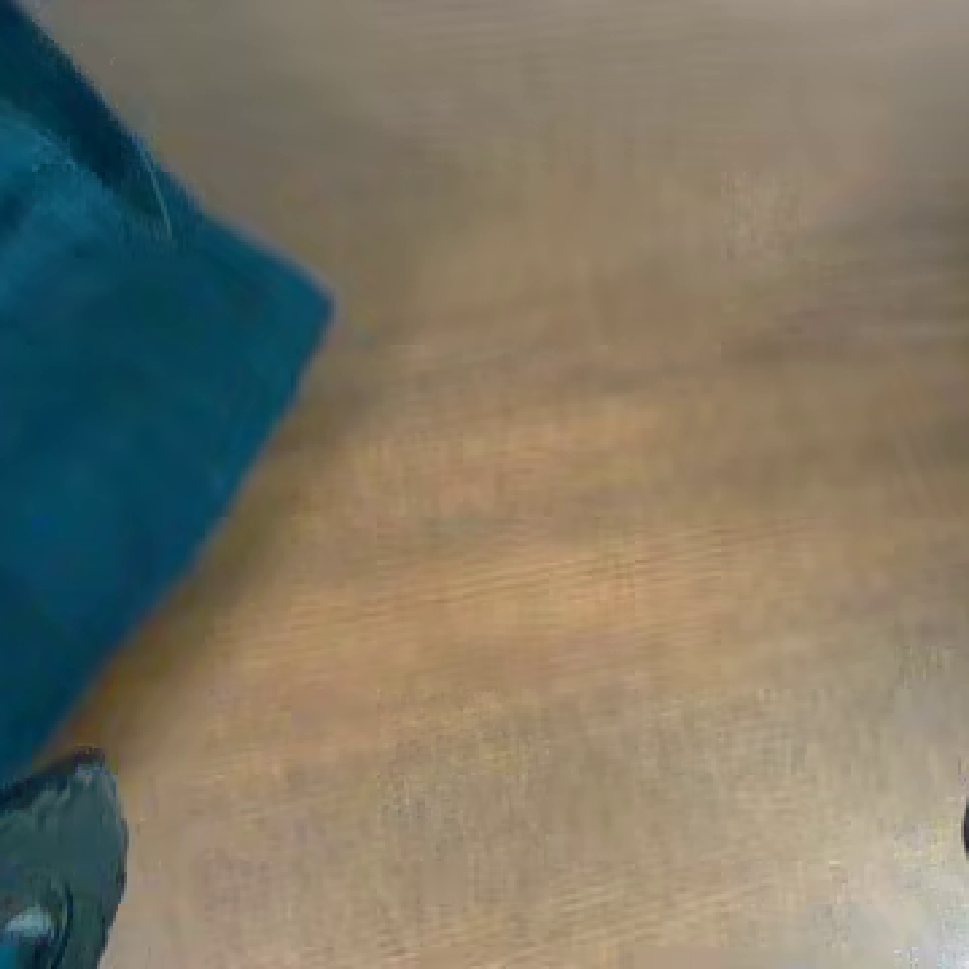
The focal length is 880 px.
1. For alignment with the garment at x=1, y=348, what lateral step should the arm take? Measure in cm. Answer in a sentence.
The lateral shift required before the jaws line up with the garment at x=1, y=348 is 12.3 centimeters to the left.
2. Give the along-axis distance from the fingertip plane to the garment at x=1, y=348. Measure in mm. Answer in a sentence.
Projected onto the approach axis, the distance from the fingertips to the garment at x=1, y=348 comes to 117 millimeters.
